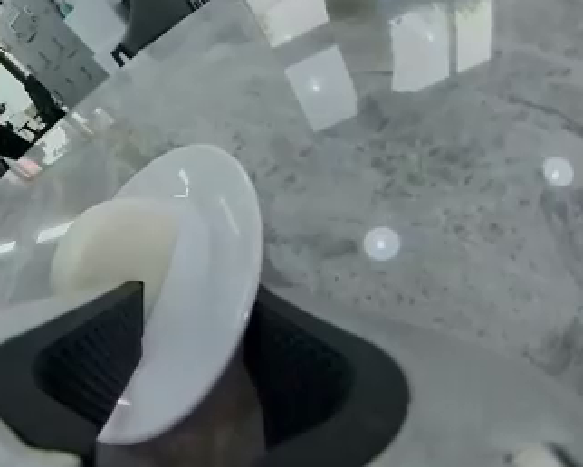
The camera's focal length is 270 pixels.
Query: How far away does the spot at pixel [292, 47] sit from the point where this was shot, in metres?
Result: 0.187 m
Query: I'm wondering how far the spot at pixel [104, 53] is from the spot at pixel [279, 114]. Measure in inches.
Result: 115.1 in
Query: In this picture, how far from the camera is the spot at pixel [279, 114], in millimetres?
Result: 161 mm
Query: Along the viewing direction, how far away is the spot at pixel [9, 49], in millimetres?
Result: 1404 mm
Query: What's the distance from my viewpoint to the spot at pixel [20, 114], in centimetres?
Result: 239.0 cm
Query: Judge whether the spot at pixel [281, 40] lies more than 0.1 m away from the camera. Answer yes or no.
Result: yes
